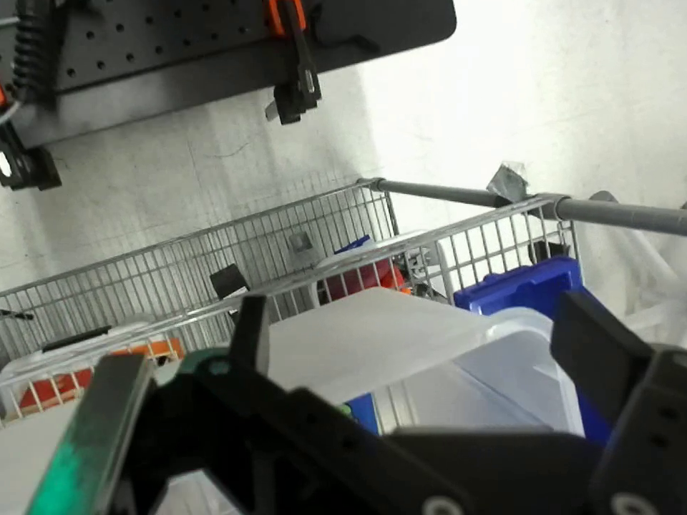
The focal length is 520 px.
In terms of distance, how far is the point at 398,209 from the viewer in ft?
4.266

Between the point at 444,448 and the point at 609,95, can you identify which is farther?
the point at 609,95

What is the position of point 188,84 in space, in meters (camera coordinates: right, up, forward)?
(-0.142, 0.158, 0.475)

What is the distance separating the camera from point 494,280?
58.5cm

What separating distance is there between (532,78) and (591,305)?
4.611 ft

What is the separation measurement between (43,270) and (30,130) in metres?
0.789

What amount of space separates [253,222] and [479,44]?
0.725 meters

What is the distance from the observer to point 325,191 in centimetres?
127.3

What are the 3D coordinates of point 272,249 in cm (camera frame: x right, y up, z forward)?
(-16.9, 1.8, 123.0)

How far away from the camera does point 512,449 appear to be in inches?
3.83

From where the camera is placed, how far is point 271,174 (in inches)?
48.24

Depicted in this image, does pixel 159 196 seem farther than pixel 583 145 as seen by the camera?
No

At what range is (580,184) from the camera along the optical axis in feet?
4.942

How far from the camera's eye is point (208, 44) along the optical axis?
0.468 meters

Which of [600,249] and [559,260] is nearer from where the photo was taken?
[559,260]

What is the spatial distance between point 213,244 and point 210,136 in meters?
0.243

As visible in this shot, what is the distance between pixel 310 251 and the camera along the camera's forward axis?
1235mm
